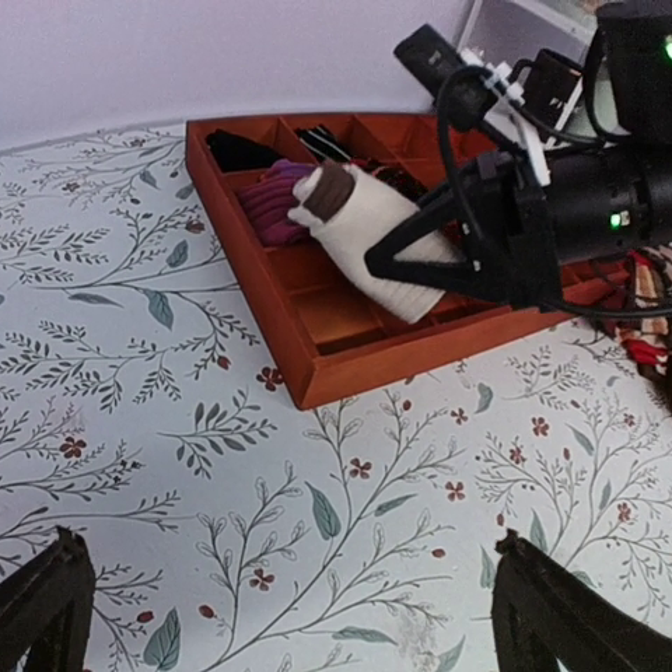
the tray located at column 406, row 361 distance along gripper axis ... 0.195m
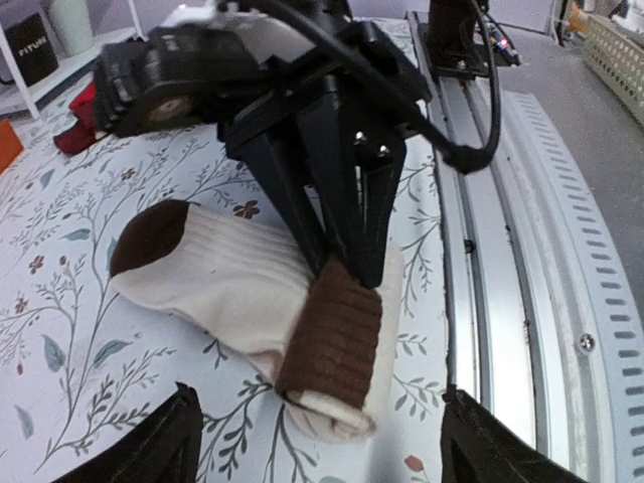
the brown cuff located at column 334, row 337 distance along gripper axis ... 0.029m
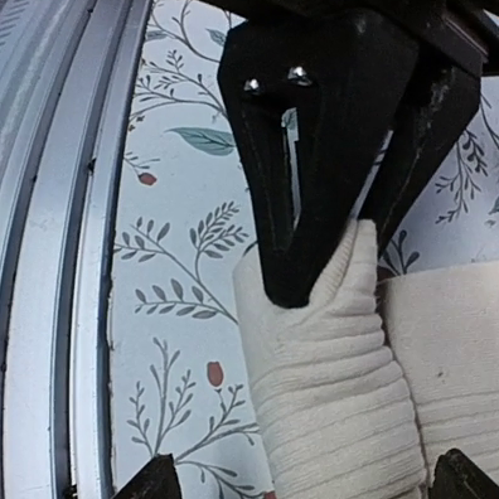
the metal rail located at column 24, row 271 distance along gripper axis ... 0.069m
